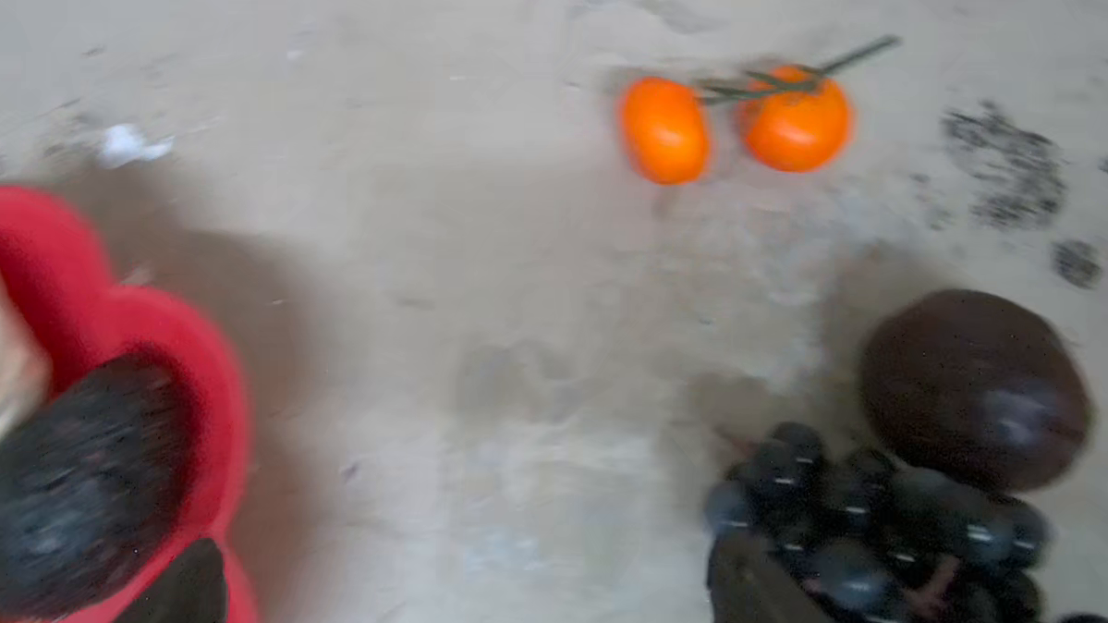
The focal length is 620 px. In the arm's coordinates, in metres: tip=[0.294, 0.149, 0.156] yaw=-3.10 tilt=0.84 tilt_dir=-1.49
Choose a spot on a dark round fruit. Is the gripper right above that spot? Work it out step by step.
Dark round fruit: at (976, 386)
Going straight down, the gripper lands at: (478, 520)
Error right in the picture: about 0.152 m
Error up in the picture: about 0.035 m
Picture right, in the arm's axes = (cos(yaw), sin(yaw)) = (cos(-3.10), sin(-3.10)) = (-0.999, -0.042)
Picture up, in the arm's axes = (-sin(yaw), cos(yaw)) = (0.042, -0.999)
Move = error right * picture right + error up * picture up = 0.152 * (-0.999, -0.042) + 0.035 * (0.042, -0.999) = (-0.150, -0.041) m
Target = tip + move = (0.294, 0.149) + (-0.150, -0.041) = (0.144, 0.108) m
Length of the move = sqrt((-0.150)^2 + (-0.041)^2) = 0.156 m
Lined up (within 0.02 m)? 0.156 >= 0.02, so no
